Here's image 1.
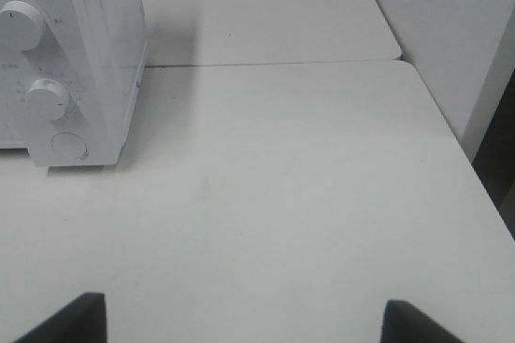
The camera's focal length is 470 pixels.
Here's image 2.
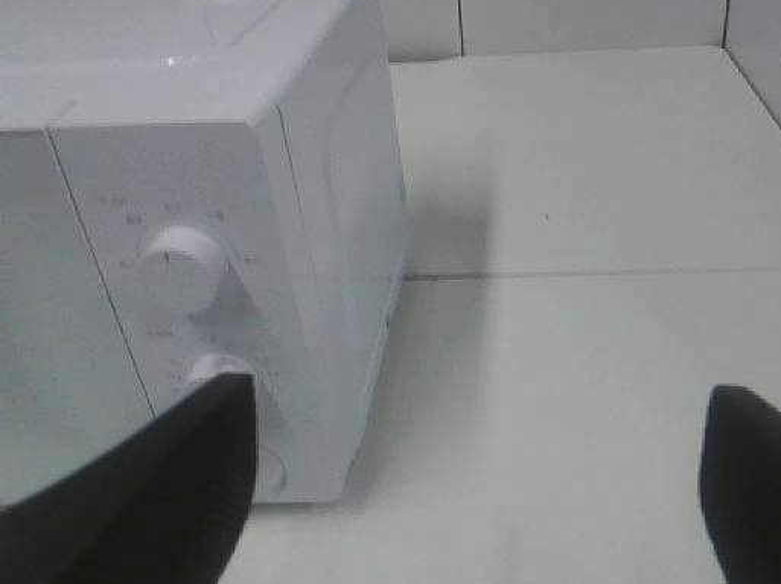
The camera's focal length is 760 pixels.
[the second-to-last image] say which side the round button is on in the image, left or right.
left
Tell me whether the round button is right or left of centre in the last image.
left
